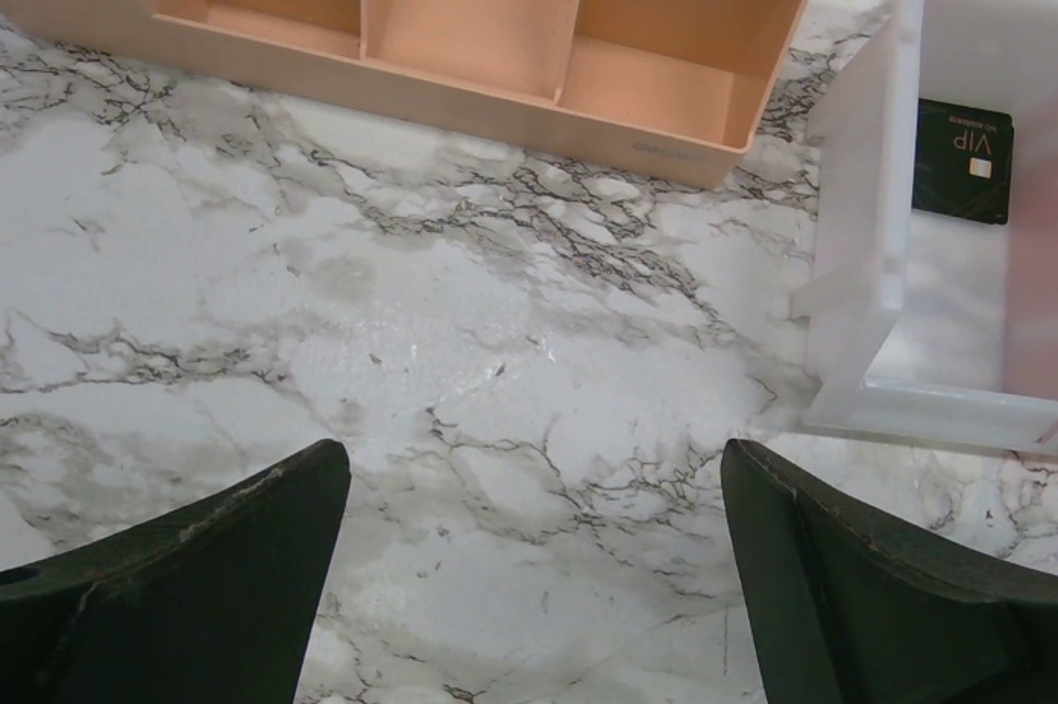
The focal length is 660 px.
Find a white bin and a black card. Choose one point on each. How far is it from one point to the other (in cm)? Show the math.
White bin: pixel (995, 330), depth ~ 31.6 cm
Black card: pixel (963, 135), depth ~ 32.2 cm
Offset in the image plane ~ 9.7 cm
Depth offset = 32.2 - 31.6 = 0.6 cm
Distance = sqrt(offset in the image plane**2 + depth offset**2) = sqrt(9.7**2 + 0.6**2) = 9.7 cm
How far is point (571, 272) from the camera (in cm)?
30.3
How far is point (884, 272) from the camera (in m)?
0.233
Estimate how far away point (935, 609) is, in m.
0.066
